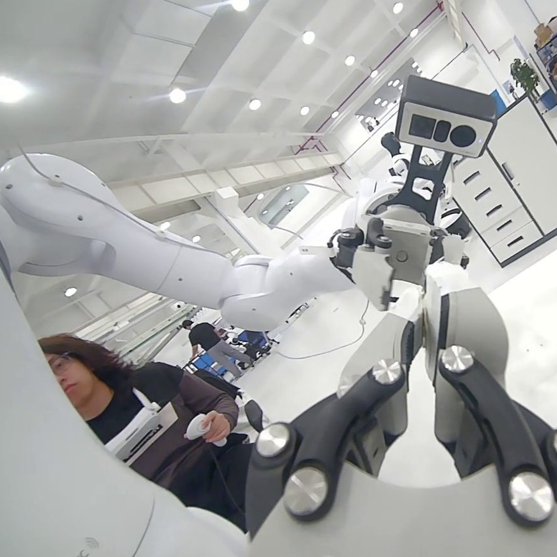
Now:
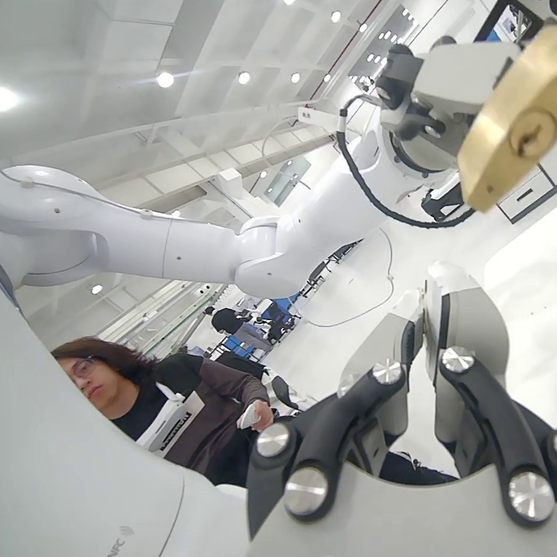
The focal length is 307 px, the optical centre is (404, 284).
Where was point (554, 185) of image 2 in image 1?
[543, 234]
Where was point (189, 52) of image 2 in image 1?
[205, 73]
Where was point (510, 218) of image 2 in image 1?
[500, 262]
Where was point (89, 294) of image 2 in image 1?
[62, 296]
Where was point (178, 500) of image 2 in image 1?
[147, 515]
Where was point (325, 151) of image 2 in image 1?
[324, 182]
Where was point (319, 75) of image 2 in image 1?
[327, 111]
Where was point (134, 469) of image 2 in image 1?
[105, 477]
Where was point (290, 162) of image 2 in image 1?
[289, 187]
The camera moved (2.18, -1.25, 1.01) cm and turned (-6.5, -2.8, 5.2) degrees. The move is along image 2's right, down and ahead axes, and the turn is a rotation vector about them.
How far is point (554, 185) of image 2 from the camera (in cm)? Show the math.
In image 1: (543, 234)
Lens distortion: small
Without the rotation = (543, 234) rotated by (6.5, 2.8, -5.2) degrees = (559, 182)
Shift in x = 559 − 554 = 5 px, too small to triangulate
Estimated depth ≈ 223.8 cm
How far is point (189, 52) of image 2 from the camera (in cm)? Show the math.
In image 1: (205, 73)
Lens distortion: too large to triangulate
Estimated depth ≈ 337.8 cm
